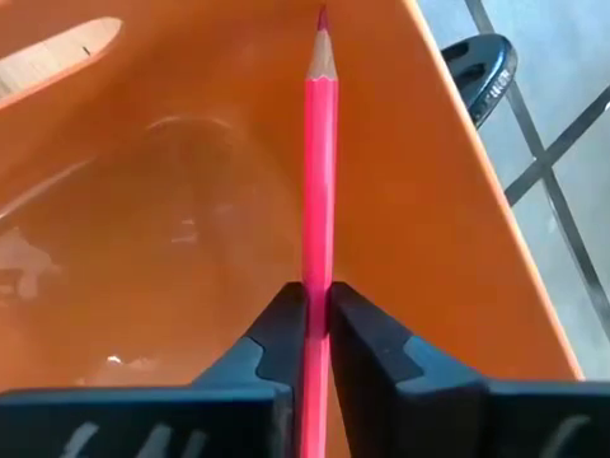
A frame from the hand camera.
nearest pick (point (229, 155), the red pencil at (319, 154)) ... The red pencil at (319, 154)
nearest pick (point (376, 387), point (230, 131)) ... Point (376, 387)
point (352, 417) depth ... 3.2 inches
